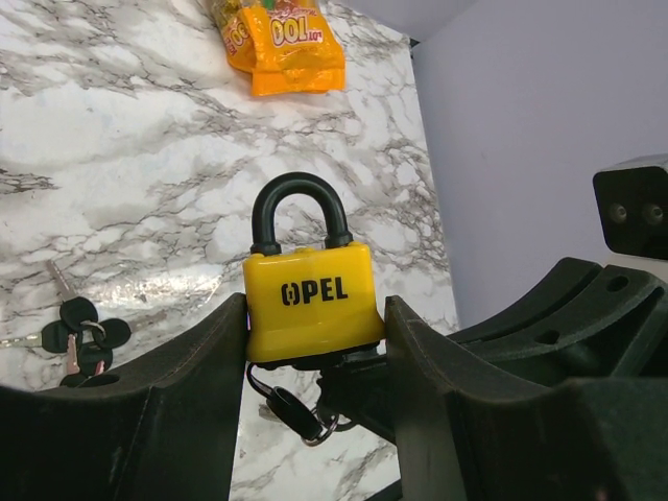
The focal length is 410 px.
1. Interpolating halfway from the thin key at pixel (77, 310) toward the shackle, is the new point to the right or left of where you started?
right
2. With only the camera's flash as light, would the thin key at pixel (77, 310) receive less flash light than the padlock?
yes
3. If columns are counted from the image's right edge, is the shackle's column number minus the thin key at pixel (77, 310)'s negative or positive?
negative
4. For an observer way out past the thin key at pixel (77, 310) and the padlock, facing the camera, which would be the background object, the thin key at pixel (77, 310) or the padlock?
the padlock
